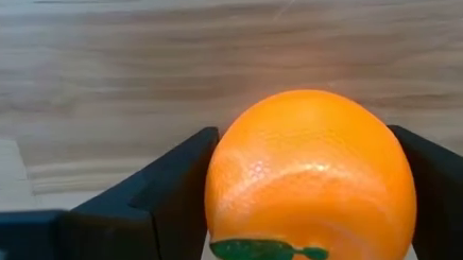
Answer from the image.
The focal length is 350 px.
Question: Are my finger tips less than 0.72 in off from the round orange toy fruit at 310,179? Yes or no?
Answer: No

